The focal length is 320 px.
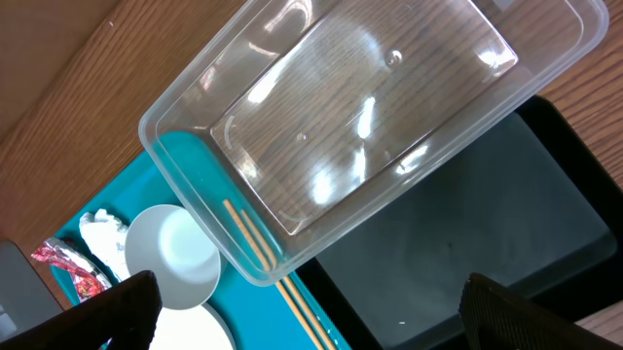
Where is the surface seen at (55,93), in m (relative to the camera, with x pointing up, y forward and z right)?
(0.107, 0.417, -0.337)

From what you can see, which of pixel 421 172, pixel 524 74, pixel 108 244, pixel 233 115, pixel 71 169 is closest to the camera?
pixel 421 172

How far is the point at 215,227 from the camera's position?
275mm

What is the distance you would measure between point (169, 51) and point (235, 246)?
0.250 m

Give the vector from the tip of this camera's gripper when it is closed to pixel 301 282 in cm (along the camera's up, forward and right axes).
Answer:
(-8.4, 24.9, -0.8)

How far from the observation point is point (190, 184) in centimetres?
28.4

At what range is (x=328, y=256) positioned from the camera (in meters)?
0.347

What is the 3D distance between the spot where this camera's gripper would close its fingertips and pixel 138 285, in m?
0.047

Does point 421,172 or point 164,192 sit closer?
point 421,172

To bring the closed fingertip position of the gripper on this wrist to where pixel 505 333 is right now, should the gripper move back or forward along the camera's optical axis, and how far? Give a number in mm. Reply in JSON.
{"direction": "back", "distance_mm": 20}

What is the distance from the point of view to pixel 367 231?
13.17 inches

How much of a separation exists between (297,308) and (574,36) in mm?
343

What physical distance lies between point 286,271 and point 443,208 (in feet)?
0.550

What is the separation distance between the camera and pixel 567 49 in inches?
8.06

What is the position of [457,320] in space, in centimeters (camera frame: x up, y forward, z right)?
(-15.1, 32.1, 15.2)

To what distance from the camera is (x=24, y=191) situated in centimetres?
44.7

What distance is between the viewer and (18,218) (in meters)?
0.455

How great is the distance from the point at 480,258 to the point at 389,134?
152mm

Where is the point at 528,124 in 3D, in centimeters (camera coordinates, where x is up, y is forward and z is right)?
(4.5, 28.9, 20.3)

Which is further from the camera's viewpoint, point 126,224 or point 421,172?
point 126,224

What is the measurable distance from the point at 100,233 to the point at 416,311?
15.06 inches

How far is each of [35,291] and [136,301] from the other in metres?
0.518

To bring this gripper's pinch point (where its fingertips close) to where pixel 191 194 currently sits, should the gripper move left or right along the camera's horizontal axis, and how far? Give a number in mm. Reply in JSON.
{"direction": "left", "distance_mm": 103}

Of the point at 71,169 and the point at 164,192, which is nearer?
the point at 164,192

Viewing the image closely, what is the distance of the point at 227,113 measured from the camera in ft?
1.164

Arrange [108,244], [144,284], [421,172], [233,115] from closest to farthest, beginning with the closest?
[144,284] → [421,172] → [233,115] → [108,244]

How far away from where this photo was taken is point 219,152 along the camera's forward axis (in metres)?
0.362
